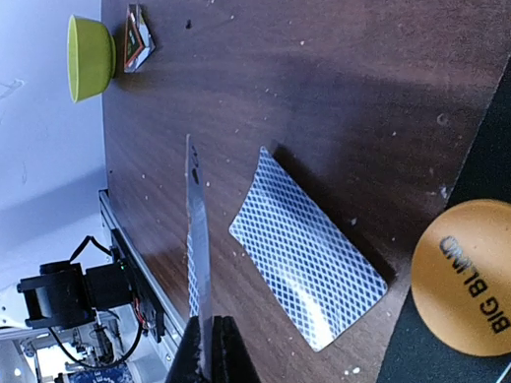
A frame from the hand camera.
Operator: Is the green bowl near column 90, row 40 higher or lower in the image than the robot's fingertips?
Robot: higher
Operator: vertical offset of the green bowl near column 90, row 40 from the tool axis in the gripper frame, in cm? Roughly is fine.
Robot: up by 6
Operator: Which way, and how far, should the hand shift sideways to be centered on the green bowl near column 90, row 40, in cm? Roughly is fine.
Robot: left by 14
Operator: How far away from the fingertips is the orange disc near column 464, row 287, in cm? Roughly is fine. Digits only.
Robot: 8
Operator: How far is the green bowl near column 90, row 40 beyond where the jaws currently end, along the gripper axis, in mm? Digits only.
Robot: 311
